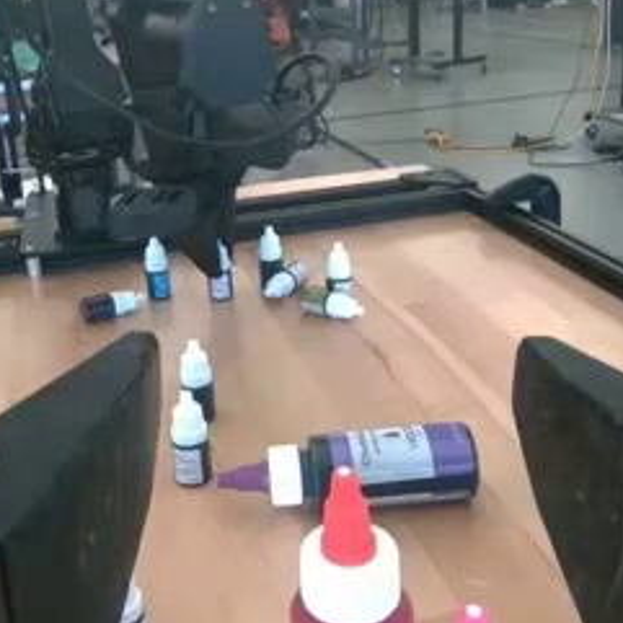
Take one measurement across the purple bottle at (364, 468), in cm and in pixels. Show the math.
True size: about 11.9 cm
Endpoints: (218, 482), (475, 459)
Size in the image = sqrt((475 - 218)^2 + (482 - 459)^2) = 258 px
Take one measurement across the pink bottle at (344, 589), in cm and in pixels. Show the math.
True size: about 2.7 cm
Endpoints: (299, 594), (399, 585)
Size in the image = sqrt((399 - 299)^2 + (594 - 585)^2) = 100 px
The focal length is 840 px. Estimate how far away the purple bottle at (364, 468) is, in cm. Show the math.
Depth = focal length * true size / size in the image = 840 * 11.9 / 258 = 38.7 cm
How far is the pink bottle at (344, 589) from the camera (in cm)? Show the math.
Depth = focal length * true size / size in the image = 840 * 2.7 / 100 = 22.7 cm
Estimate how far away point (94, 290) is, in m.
0.689
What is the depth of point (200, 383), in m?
0.468
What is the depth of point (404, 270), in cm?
68.3
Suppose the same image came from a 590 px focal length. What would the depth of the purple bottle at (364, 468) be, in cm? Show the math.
Depth = focal length * true size / size in the image = 590 * 11.9 / 258 = 27.2 cm
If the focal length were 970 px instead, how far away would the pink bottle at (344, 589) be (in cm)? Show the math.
Depth = focal length * true size / size in the image = 970 * 2.7 / 100 = 26.2 cm
